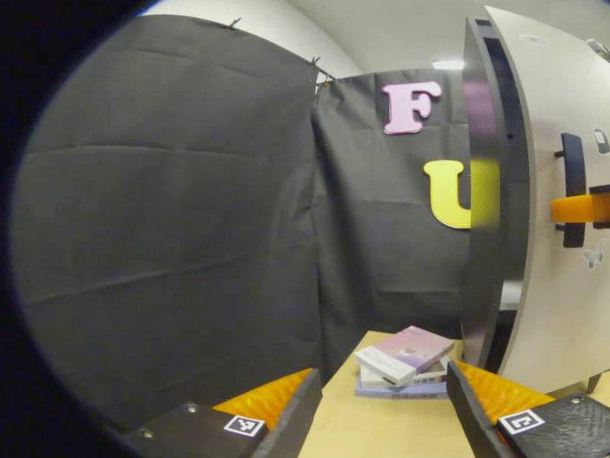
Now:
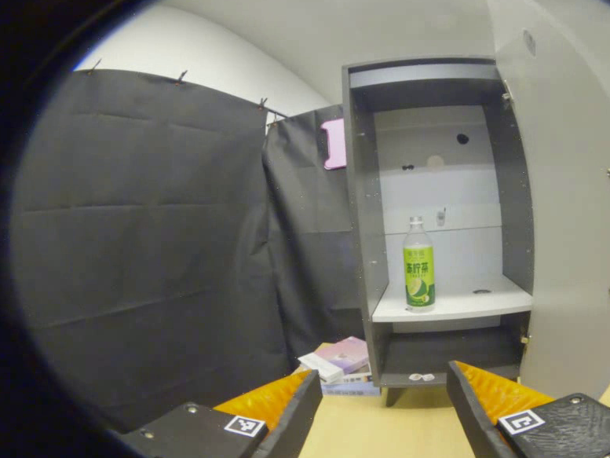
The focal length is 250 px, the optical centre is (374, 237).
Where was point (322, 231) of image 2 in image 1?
[378, 200]
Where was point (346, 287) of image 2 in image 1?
[402, 267]
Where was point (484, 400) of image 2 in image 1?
on the gripper
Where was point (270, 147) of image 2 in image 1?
[321, 105]
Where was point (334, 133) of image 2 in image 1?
[398, 97]
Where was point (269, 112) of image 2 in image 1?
[320, 72]
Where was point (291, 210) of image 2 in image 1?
[344, 174]
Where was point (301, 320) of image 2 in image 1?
[342, 303]
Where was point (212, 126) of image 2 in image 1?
[261, 72]
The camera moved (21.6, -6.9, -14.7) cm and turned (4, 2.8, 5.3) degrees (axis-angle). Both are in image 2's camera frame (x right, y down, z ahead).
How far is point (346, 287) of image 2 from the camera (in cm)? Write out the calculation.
Match in image 1: (402, 267)
Lens distortion: too large to triangulate
Estimated depth ≈ 119.7 cm
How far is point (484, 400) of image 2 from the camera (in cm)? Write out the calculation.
Match in image 1: it moves with the camera, so can't triangulate
Estimated depth ≈ 9.0 cm
